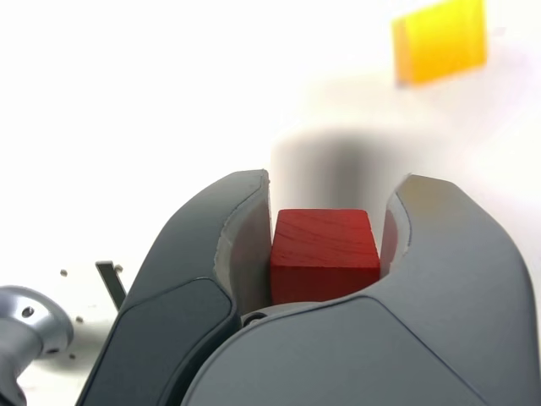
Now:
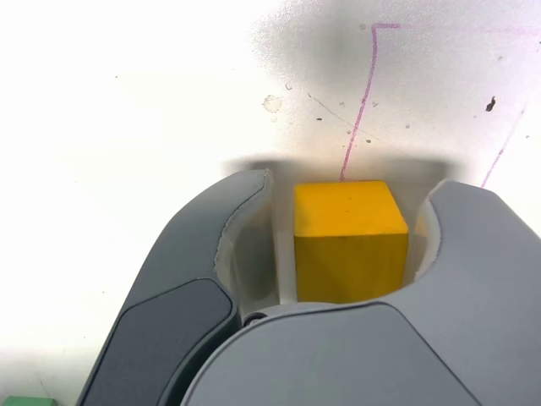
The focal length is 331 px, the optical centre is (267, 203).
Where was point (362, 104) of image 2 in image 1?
out of view
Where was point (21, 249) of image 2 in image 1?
[196, 134]
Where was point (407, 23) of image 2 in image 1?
out of view
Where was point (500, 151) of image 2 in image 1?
out of view
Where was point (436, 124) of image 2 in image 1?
out of view
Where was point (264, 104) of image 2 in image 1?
out of view
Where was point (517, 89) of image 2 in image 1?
out of view
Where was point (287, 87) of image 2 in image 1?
out of view
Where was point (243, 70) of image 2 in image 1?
out of view
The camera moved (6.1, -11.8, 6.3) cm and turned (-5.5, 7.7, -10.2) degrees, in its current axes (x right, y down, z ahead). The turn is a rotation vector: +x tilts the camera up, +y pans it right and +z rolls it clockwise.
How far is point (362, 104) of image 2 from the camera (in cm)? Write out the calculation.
Same point in image 1: out of view, so can't triangulate
Depth: about 13.1 cm
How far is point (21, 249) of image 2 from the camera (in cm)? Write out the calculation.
Same point in image 1: (196, 134)
Lens distortion: small
With the camera's turn undone = (196, 134) rotated by (5.5, -7.7, 10.2) degrees = (163, 80)
Parallax in y = 80 - 249 = -169 px
Pixels from centre = 80 - 203 = -123 px
Depth = (focal length * move down - pixels from centre * move ahead) / parallax = (331 * (-11.8) - (-123) * 6.3) / (-169) = (-3905.8 - (-774.9)) / (-169) = -3130.9 / (-169) = 18.5 cm
